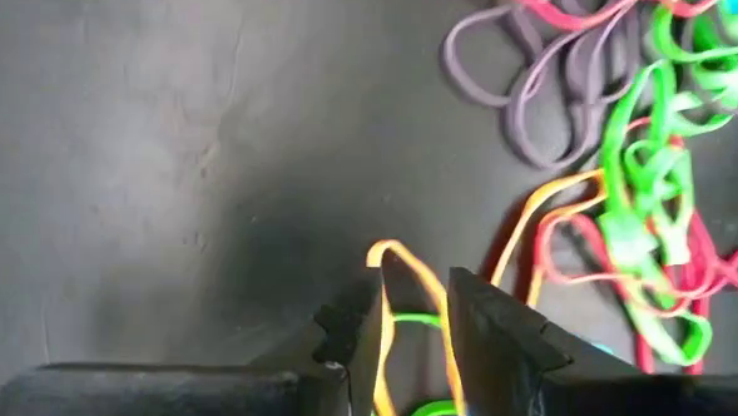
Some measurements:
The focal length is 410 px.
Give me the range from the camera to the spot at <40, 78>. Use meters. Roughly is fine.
0.11 m.

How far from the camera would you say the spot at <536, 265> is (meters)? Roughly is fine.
0.14 m.

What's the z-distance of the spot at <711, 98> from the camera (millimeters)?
164 mm.

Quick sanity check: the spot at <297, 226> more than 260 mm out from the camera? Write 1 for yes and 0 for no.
0

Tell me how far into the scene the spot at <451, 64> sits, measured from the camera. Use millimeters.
138 mm.

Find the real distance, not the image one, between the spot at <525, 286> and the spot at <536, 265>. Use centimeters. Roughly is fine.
1 cm.

